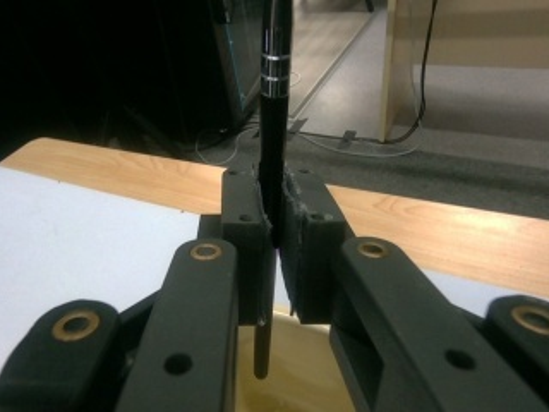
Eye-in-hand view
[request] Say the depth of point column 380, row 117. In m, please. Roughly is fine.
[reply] 1.61 m
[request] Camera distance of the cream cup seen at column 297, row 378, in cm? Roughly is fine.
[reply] 19 cm
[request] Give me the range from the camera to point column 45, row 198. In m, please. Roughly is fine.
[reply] 0.43 m
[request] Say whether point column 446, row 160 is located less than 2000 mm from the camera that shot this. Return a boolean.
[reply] true
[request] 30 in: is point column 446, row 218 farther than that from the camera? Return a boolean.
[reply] false
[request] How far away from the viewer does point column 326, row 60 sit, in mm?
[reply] 2333 mm
